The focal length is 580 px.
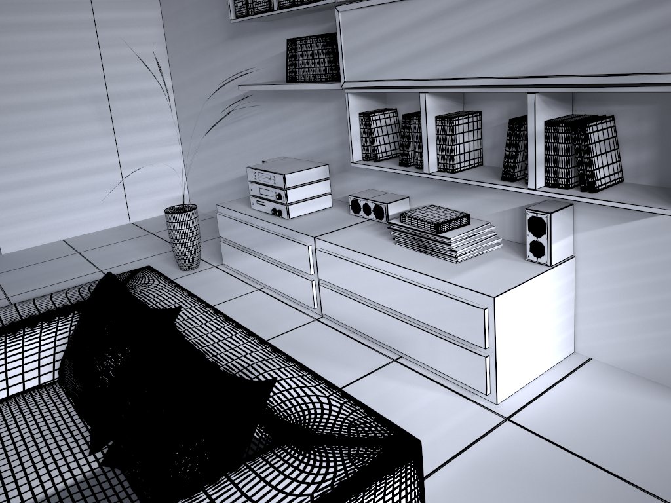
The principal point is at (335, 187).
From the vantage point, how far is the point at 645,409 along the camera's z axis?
2.13 m

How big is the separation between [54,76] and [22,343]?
3377 mm

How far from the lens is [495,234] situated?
2.64 meters

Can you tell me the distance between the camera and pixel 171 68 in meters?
5.39

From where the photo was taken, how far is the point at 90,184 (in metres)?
5.11

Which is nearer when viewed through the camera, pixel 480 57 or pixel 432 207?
pixel 480 57

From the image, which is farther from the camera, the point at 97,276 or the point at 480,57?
the point at 97,276

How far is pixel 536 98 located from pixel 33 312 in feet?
6.59

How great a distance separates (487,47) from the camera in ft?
7.31

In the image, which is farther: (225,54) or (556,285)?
(225,54)

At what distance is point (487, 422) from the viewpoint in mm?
2139

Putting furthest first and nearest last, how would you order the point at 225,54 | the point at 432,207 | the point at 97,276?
the point at 225,54 → the point at 97,276 → the point at 432,207

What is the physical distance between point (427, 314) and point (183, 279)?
2.01m

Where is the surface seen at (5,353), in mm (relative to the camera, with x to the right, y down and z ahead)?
(-1154, 581, 2020)

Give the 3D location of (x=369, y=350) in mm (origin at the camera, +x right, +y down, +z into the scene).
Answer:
(159, 769, 2727)

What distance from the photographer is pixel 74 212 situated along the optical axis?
506cm

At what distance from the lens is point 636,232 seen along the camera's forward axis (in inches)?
87.5

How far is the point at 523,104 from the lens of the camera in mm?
2484

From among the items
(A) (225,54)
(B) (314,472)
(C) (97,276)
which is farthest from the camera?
(A) (225,54)

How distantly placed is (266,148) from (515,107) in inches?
87.2

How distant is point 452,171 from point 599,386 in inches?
41.5

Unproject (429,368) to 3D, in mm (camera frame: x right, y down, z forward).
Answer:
(407, 785, 2502)

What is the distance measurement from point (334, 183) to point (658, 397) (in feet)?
6.99
